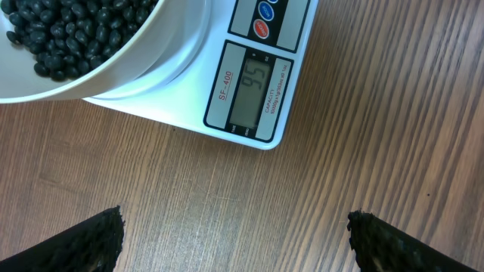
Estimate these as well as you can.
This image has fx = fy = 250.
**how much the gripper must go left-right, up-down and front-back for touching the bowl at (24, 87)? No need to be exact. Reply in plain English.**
To get to the bowl at (24, 87): 13 cm left, 3 cm up and 7 cm forward.

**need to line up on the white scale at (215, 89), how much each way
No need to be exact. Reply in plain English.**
I'd say 2 cm left and 2 cm up.

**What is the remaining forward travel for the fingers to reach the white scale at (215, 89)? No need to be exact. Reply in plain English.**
11 cm ahead.

